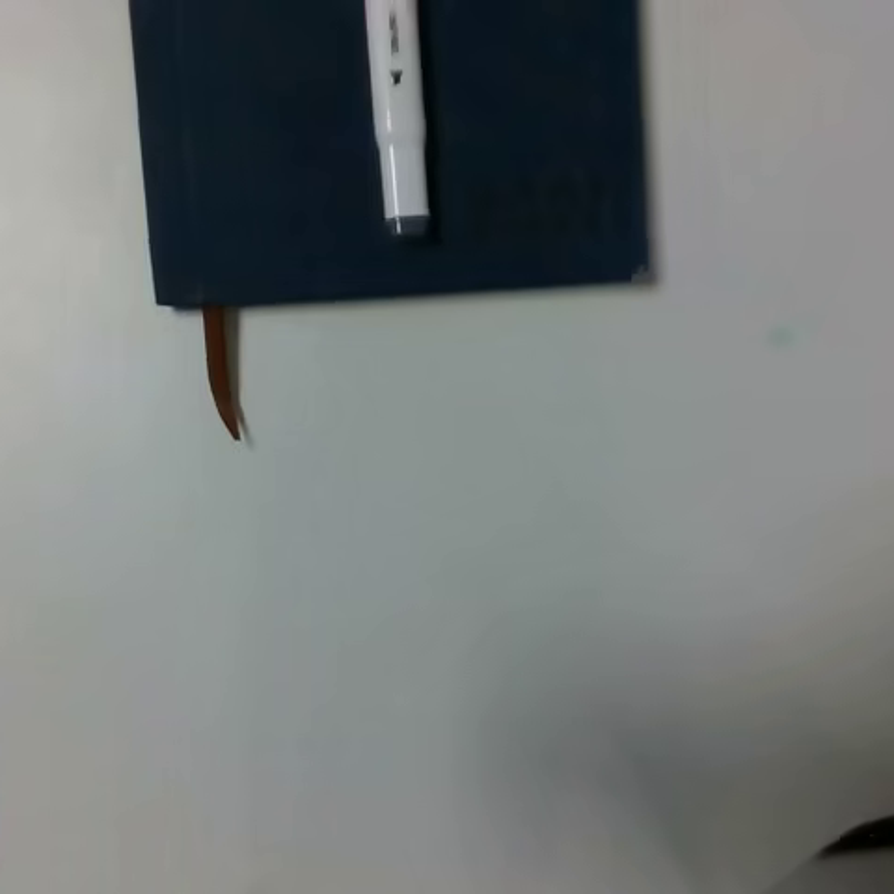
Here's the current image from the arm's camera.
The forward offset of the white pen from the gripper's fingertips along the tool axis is 0.255 m.
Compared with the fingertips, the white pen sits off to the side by 0.004 m left.
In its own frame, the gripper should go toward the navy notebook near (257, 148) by 0.047 m left and 0.025 m up.
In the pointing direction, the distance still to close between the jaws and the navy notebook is 0.259 m.
